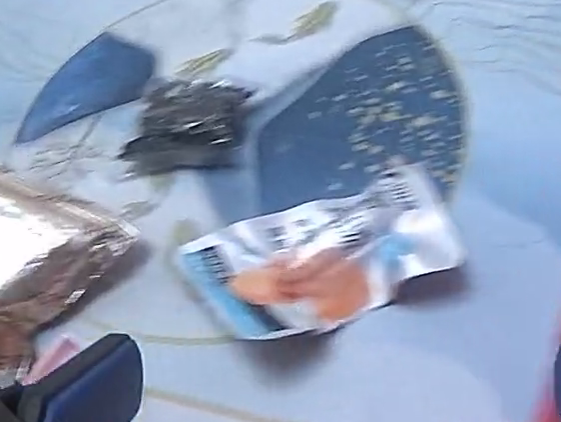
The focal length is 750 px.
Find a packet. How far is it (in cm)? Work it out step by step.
Location: (308, 266)
Opposite edges: (206, 304), (448, 216)
Span in pixels = √((448 - 206)² + (304 - 216)²) = 258 px
Actual span ≈ 10.7 cm
Depth = focal length · actual span / span in pixels = 750 · 10.7 / 258 = 31.1 cm
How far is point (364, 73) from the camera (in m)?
0.40
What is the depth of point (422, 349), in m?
0.29
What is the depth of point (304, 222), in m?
0.33
